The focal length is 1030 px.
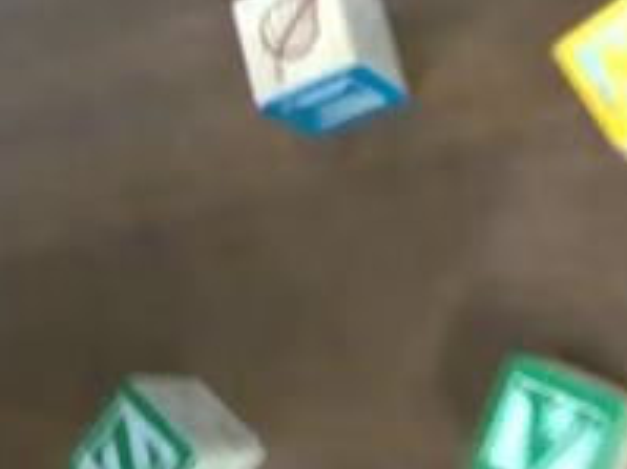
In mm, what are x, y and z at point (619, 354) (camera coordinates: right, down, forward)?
(74, 29, 242)

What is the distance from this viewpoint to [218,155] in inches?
12.10

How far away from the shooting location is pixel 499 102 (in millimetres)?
267

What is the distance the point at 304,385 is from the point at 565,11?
0.12m

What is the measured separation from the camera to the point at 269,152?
29.9 cm

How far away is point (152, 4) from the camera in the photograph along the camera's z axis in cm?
32.7

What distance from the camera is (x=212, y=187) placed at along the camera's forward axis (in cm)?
30.7

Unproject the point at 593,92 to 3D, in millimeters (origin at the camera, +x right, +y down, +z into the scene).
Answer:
(62, -32, 221)

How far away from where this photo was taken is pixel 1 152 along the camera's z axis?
1.137ft

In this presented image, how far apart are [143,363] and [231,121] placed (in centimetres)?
7.3

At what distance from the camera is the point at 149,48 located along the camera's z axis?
0.33 m

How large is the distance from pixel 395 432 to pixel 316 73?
94mm

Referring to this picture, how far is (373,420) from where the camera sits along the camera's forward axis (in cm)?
27.2

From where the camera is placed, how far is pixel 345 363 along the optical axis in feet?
0.91

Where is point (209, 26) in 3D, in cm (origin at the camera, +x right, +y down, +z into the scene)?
(-2.8, -6.1, 31.6)
